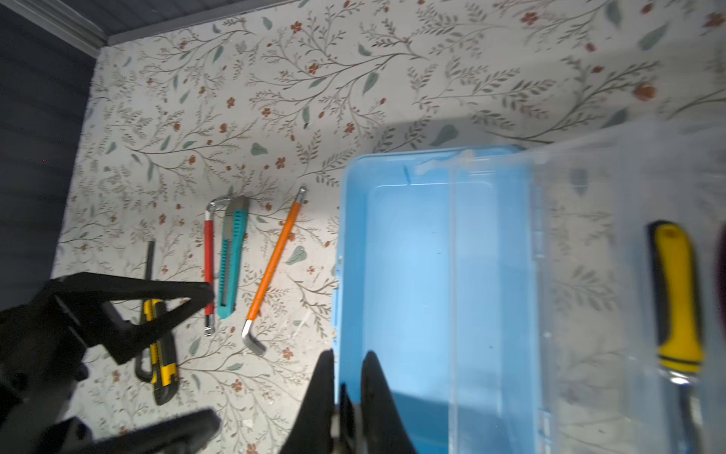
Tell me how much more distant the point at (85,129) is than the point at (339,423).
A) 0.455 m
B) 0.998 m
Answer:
A) 0.455 m
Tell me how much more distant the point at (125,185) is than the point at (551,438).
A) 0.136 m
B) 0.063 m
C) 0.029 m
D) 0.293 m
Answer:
D) 0.293 m
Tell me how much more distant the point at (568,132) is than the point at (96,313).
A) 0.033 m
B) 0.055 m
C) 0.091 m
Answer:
C) 0.091 m
